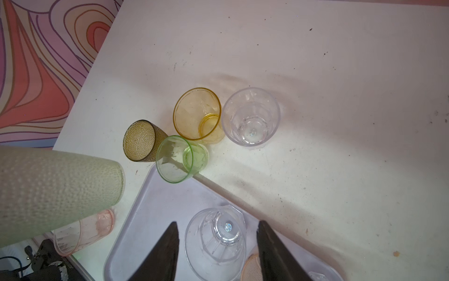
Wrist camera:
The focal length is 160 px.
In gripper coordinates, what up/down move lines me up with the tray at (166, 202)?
Move the gripper 16.9 cm down.
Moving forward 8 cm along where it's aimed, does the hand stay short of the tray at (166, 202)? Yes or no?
yes
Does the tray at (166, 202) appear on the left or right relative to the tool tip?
Pretty sure it's left.
